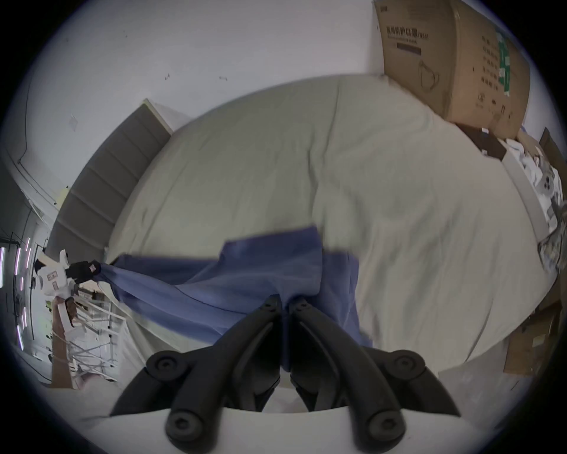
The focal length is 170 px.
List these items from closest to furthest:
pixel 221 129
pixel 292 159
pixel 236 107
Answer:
1. pixel 292 159
2. pixel 221 129
3. pixel 236 107

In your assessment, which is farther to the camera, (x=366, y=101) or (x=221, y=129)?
(x=221, y=129)

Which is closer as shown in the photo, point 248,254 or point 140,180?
point 248,254

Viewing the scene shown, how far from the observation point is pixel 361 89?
1.545ft

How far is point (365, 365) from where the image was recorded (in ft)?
0.136

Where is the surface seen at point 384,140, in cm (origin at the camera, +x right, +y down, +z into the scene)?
(23.0, -19.8, 30.6)

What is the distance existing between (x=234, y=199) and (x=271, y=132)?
0.250 meters

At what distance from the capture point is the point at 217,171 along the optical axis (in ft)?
1.391

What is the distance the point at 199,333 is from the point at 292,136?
475mm

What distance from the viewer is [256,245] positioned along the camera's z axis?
273 millimetres

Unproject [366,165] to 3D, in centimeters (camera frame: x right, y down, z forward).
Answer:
(16.2, -11.9, 28.7)

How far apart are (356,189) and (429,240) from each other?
150mm

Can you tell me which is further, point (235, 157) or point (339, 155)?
point (235, 157)

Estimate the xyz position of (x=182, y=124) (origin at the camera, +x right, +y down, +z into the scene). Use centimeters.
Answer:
(-75.1, -76.2, 95.0)

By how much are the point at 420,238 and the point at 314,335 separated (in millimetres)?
237

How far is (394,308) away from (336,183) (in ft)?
0.733

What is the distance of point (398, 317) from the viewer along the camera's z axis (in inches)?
6.47

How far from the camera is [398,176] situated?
10.10 inches

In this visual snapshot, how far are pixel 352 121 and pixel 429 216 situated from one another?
1.037 feet

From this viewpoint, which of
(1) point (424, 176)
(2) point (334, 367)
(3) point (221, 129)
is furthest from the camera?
(3) point (221, 129)

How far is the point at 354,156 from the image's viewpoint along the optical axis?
30.6cm

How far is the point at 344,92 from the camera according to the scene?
18.84 inches

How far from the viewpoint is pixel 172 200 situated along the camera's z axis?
1.433 ft
